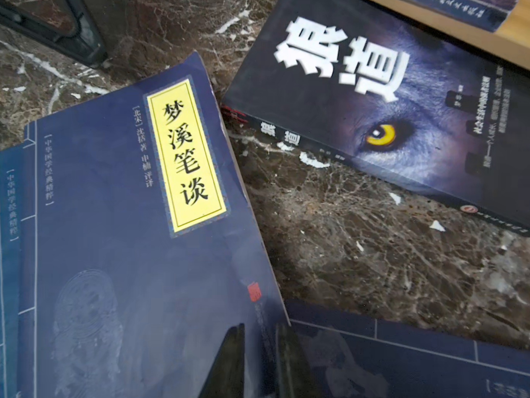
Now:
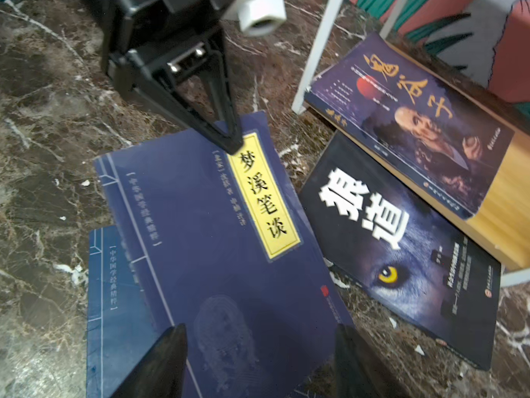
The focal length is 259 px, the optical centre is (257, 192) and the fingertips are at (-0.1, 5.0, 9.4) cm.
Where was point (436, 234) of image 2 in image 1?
[453, 71]
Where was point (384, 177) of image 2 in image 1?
[368, 14]
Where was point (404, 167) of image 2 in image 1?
out of view
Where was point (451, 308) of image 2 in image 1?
[481, 161]
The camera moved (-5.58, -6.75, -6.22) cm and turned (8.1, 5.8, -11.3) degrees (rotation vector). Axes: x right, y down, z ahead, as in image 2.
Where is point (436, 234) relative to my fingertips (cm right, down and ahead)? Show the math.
In image 1: (453, 71)
Lens distortion: small, but non-square pixels can throw off triangulation
Estimated depth ≈ 27.0 cm
Right of the camera ≈ 18.8 cm
Down from the camera ≈ 4.0 cm
Offset = (right, down, depth) - fingertips = (18.8, 4.0, 27.0) - (-0.1, 5.0, 9.4) = (18.9, -1.0, 17.6) cm
Is that point where the fingertips would close? no
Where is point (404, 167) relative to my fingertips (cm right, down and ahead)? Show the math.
In image 1: out of view, so can't triangulate
Estimated depth ≈ 26.9 cm
Right of the camera = (x - centre x) × depth / focal length = (404 - 257) × 26.9 / 259 = 15.3 cm
Down from the camera = (y - centre y) × depth / focal length = (167 - 192) × 26.9 / 259 = -2.6 cm
Offset = (right, down, depth) - fingertips = (15.3, -2.6, 26.9) - (-0.1, 5.0, 9.4) = (15.4, -7.6, 17.5) cm
Is that point where the fingertips would close? no
